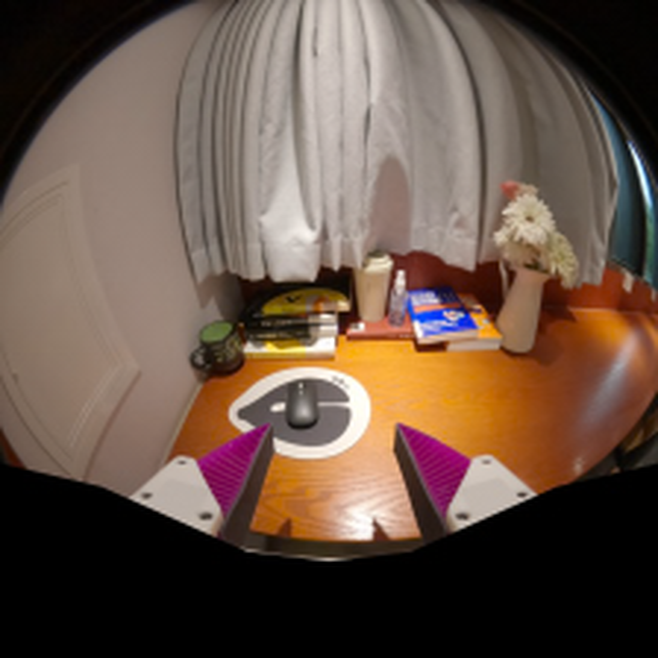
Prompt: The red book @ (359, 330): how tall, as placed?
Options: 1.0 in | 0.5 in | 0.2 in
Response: 1.0 in

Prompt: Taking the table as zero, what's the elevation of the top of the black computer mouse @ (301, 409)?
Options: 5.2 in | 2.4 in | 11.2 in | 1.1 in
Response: 1.1 in

